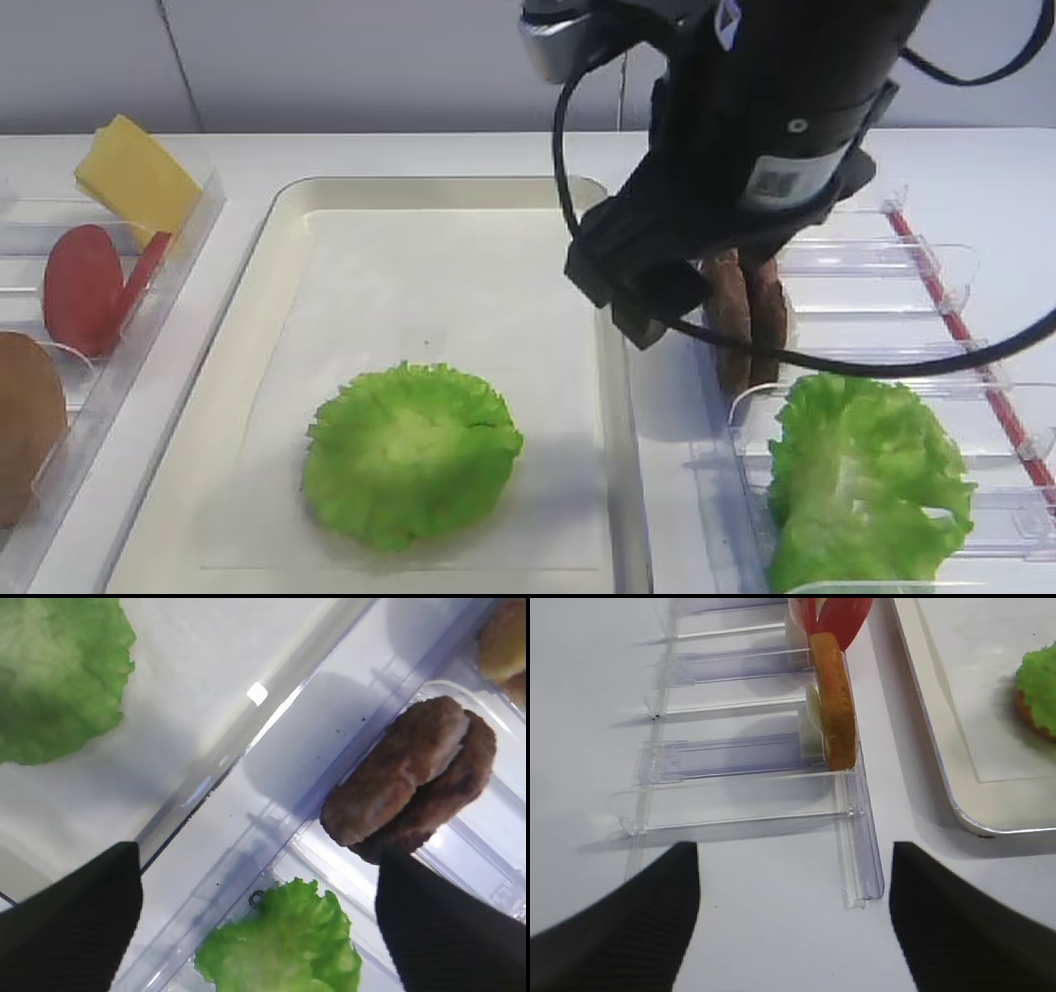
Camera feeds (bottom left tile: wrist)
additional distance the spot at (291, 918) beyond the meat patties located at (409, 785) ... 0.056 m
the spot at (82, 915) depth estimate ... 0.085 m
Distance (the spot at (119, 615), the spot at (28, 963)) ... 0.182 m
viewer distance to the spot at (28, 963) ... 0.065 m
